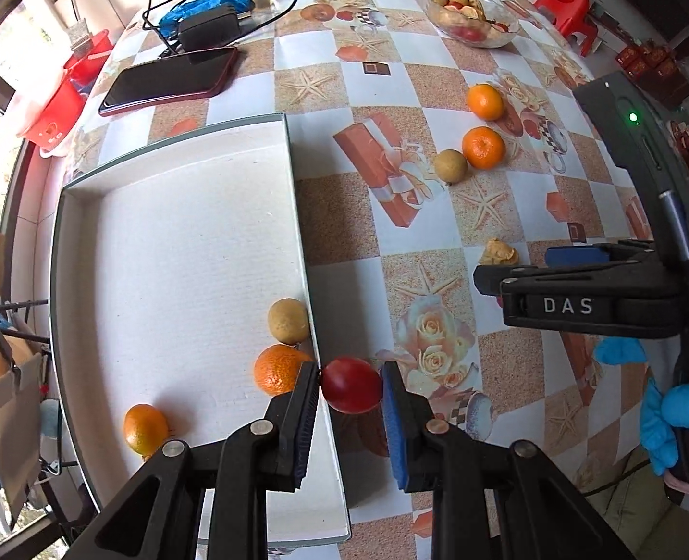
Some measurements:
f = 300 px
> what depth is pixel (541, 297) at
10.3 cm
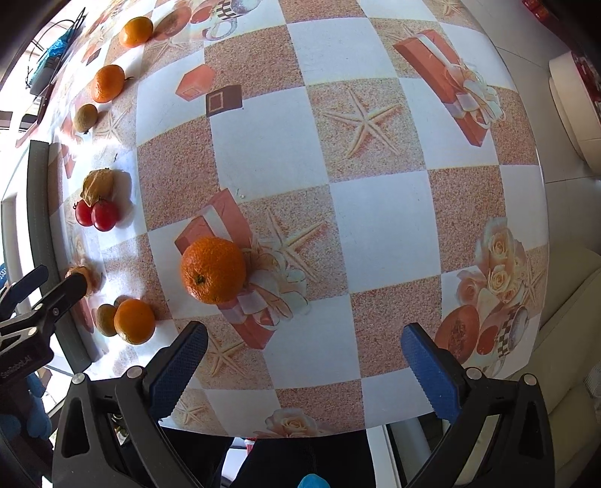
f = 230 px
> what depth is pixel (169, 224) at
16.8 cm
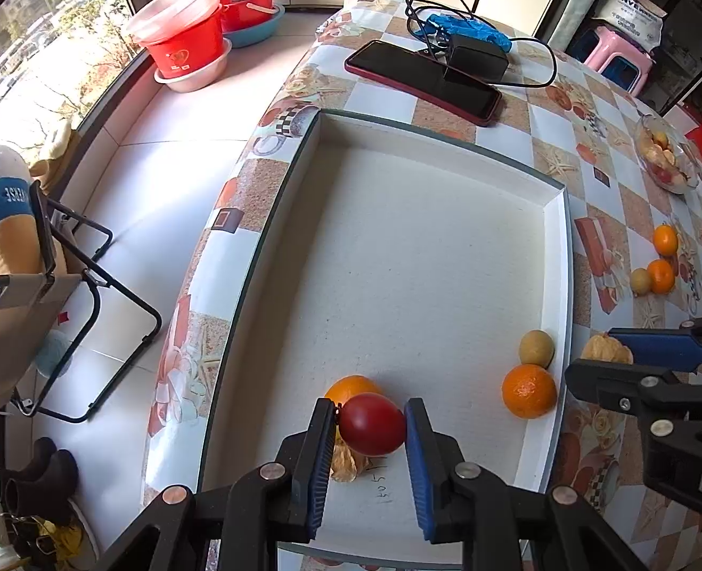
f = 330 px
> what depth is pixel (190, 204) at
88.3 cm
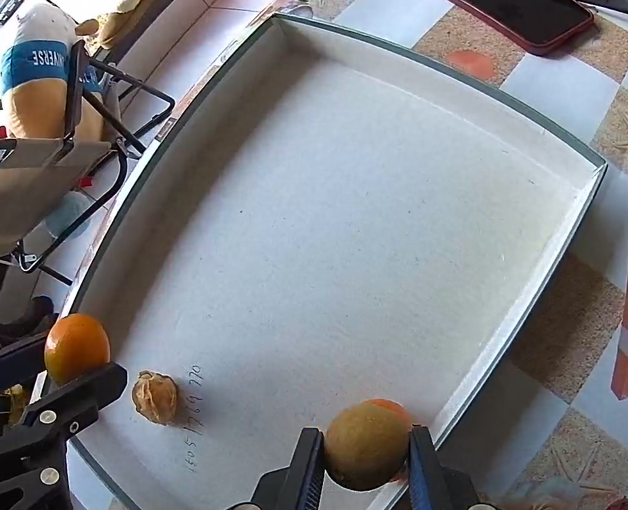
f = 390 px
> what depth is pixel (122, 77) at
76.6 cm
